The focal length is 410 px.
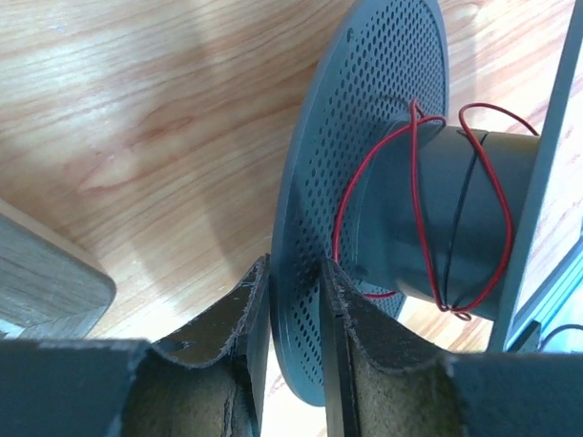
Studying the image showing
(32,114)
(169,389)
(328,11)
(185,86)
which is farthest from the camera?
(328,11)

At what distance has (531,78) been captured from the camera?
0.336 m

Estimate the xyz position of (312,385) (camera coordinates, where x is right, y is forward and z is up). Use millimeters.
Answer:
(9, 170, -69)

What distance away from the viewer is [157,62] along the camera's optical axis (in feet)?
0.474

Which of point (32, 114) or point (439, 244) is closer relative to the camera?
point (32, 114)

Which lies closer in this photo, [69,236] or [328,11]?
[69,236]

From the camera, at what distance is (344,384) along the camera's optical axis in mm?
72

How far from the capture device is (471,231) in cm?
16.2

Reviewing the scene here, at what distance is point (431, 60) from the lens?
199mm

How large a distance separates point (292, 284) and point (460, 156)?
0.298 ft

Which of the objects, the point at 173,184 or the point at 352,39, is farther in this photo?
the point at 173,184

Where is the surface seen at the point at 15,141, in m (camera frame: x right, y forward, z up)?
(-0.083, 0.125, 0.023)

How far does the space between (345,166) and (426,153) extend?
0.137 feet

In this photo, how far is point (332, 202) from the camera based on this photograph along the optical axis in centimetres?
15.7

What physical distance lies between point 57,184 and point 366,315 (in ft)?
0.354

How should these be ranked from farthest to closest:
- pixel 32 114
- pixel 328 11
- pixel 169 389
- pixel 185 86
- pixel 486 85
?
pixel 486 85 > pixel 328 11 > pixel 185 86 > pixel 32 114 > pixel 169 389

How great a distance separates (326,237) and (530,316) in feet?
1.635

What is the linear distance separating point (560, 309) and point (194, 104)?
2.206 ft

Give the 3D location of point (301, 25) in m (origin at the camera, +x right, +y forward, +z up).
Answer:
(0.005, 0.178, 0.084)

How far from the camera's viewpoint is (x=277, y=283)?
0.133 meters

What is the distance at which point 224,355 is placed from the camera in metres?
0.068

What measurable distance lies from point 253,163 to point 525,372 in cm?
15.9

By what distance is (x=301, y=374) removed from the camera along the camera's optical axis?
159 mm
